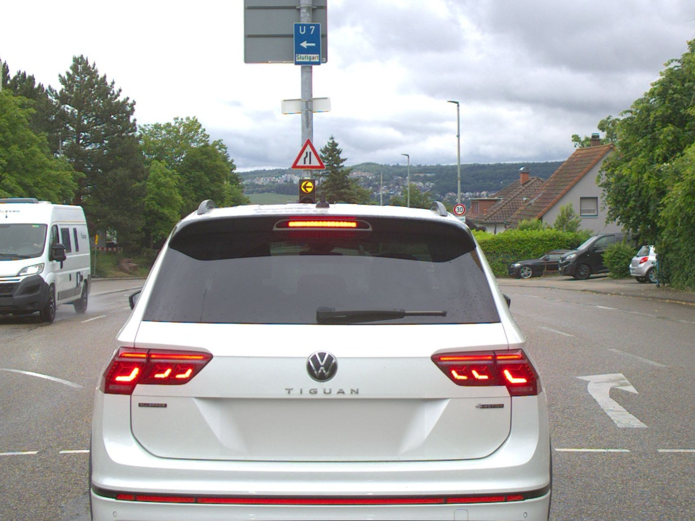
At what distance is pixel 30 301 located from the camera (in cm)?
2974

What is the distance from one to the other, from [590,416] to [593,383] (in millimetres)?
2909

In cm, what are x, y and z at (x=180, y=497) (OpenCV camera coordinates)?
(-59, 83, 529)

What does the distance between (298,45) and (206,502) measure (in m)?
30.9

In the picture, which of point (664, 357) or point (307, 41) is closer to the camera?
point (664, 357)

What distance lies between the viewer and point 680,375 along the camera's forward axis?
668 inches

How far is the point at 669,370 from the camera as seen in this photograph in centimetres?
1765

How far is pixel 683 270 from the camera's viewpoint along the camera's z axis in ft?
159

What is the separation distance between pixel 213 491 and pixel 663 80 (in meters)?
45.7

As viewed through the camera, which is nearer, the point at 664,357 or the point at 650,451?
the point at 650,451

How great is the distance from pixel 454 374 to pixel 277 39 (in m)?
30.7

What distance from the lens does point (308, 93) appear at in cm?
3521

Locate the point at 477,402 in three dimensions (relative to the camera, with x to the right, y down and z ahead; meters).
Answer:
(0.47, 0.51, 5.35)

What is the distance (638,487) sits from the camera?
9.34 meters

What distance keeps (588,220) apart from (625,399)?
203 feet

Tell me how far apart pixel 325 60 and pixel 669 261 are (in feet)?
60.3

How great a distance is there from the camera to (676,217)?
143 feet

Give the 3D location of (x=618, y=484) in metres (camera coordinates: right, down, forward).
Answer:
(1.73, 1.42, 9.46)

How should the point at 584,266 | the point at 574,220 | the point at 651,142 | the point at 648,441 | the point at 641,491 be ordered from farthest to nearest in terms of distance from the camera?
the point at 574,220
the point at 584,266
the point at 651,142
the point at 648,441
the point at 641,491

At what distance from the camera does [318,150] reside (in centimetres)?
3534

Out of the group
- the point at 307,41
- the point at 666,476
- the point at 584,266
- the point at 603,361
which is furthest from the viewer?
the point at 584,266

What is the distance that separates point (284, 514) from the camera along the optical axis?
5217 millimetres

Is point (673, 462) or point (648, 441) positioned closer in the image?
point (673, 462)
